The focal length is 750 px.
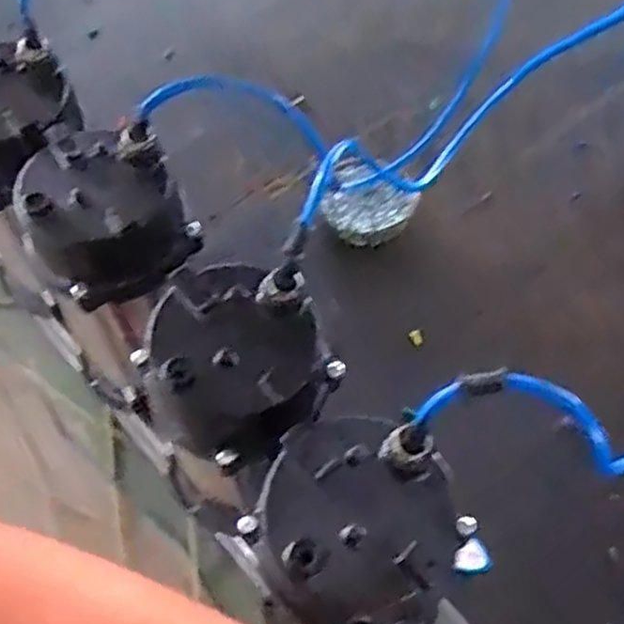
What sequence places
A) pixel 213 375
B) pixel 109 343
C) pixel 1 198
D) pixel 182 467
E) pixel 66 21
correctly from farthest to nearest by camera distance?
pixel 66 21, pixel 109 343, pixel 182 467, pixel 1 198, pixel 213 375

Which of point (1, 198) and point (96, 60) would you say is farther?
point (96, 60)

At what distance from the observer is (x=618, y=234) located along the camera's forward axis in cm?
82.0

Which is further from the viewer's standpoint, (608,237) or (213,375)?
(608,237)

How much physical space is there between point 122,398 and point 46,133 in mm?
251

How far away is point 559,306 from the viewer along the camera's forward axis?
0.745 metres

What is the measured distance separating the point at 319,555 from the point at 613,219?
58.4 cm

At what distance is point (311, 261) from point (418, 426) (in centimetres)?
53.4

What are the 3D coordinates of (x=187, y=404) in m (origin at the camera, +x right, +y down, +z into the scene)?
(-0.078, 0.058, 0.474)

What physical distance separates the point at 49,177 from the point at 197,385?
0.217 meters

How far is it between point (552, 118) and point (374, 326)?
0.338 meters

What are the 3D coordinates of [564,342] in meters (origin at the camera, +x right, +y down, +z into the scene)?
(0.247, 0.030, 0.730)

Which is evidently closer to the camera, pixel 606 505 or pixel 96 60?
pixel 606 505

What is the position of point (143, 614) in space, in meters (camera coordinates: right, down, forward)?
(-0.069, 0.124, 0.313)

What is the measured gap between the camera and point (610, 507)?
2.116 ft

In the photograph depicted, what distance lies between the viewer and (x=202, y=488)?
0.683 m

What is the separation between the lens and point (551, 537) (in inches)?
25.75

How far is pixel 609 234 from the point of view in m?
0.820

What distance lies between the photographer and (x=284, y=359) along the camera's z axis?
482 millimetres

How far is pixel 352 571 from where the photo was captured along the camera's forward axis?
0.415m

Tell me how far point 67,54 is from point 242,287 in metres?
0.631

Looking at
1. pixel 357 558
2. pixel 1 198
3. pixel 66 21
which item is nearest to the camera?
pixel 357 558

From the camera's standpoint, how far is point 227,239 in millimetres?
864
